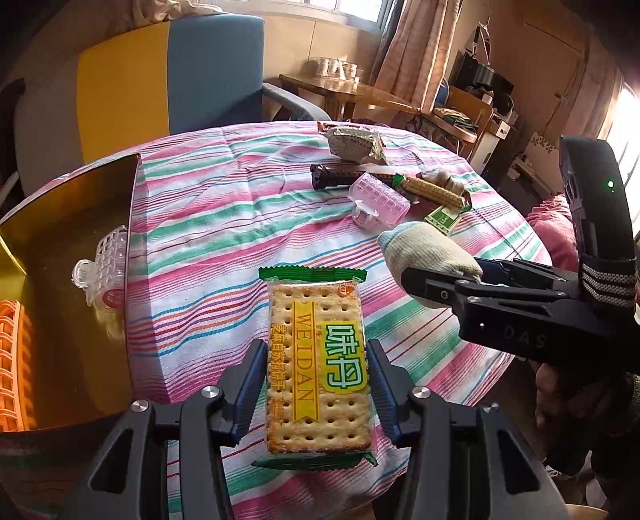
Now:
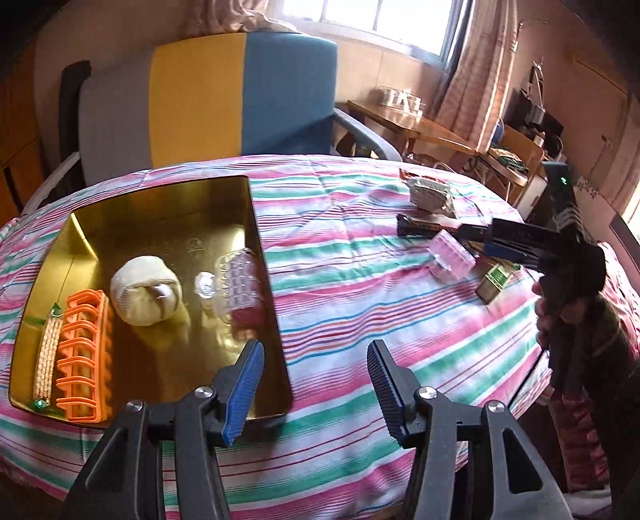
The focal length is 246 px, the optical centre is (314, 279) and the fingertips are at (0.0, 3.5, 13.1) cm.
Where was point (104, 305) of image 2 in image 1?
[19, 314]
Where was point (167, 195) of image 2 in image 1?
[70, 192]
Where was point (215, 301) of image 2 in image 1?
[89, 288]
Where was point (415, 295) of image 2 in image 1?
[332, 250]
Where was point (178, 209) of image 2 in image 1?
[81, 204]
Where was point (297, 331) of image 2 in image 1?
[179, 310]
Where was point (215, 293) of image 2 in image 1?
[89, 280]
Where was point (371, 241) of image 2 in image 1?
[279, 198]
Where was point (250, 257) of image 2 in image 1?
[125, 233]
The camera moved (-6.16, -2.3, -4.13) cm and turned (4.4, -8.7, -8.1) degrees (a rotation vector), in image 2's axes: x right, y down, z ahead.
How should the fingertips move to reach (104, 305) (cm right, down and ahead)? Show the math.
Same point in image 1: (19, 314)
Lens distortion: too large to triangulate
Depth ≈ 18.1 cm
Right of the camera ≈ -21.4 cm
Down from the camera ≈ 2.6 cm
From the fingertips = (right, down, depth) - fingertips = (-21.4, 2.6, 18.1) - (0.0, 3.5, 13.1) = (-21.4, -0.9, 5.0) cm
Would closing now pinch that exact spot? no
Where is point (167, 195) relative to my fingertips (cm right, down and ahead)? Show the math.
Same point in image 1: (70, 192)
Lens distortion: too large to triangulate
Depth ≈ 26.2 cm
Right of the camera ≈ -18.8 cm
Down from the camera ≈ -10.8 cm
From the fingertips = (right, down, depth) - fingertips = (-18.8, -10.8, 26.2) - (0.0, 3.5, 13.1) = (-18.8, -14.3, 13.1) cm
Would closing now pinch that exact spot? no
